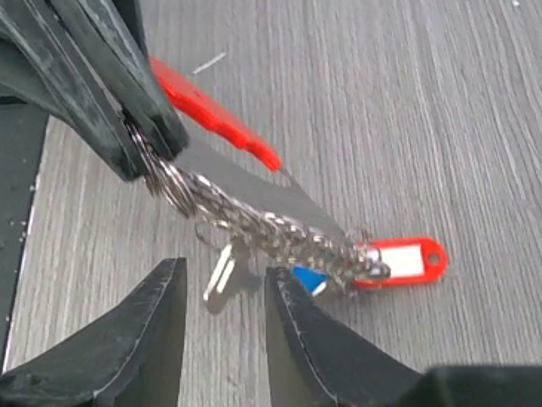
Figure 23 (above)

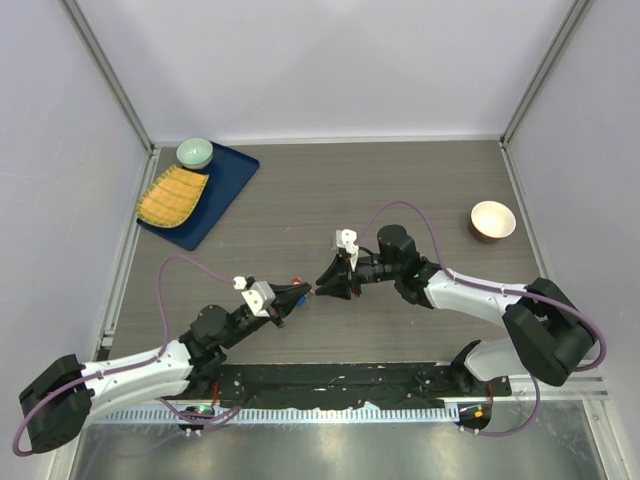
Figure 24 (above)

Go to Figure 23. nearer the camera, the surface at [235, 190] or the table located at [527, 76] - the surface at [235, 190]
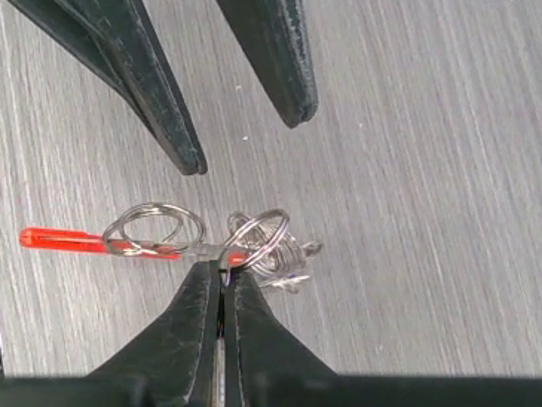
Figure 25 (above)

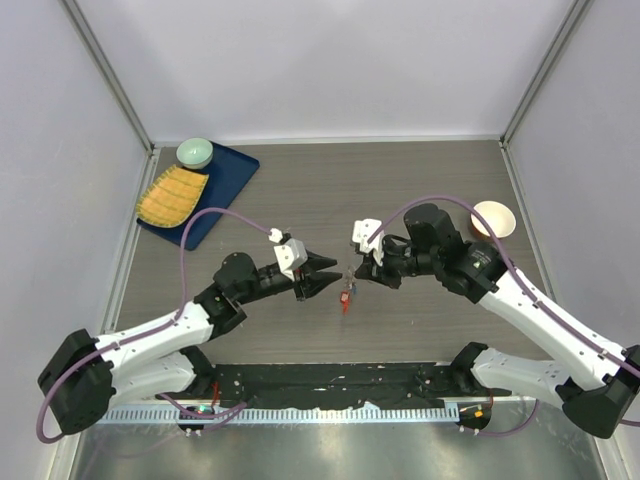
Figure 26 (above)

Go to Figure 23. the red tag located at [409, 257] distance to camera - 26 cm
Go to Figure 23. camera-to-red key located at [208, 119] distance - 19 cm
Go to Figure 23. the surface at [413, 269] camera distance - 26 cm
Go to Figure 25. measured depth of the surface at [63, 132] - 36 cm
